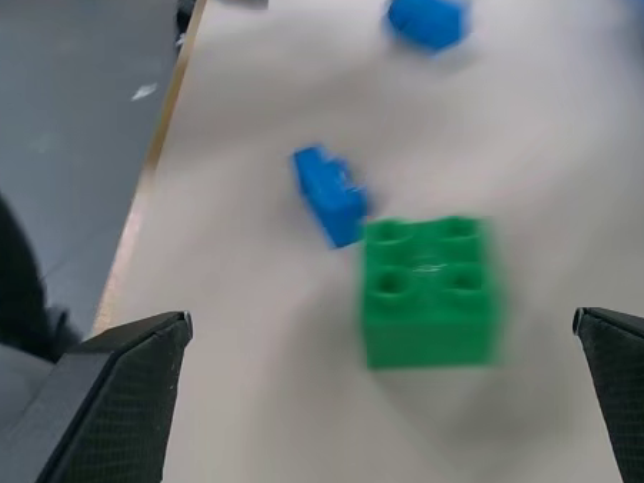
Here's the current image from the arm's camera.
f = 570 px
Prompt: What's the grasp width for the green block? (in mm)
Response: 31 millimeters

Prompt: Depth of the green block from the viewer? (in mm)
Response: 134 millimeters

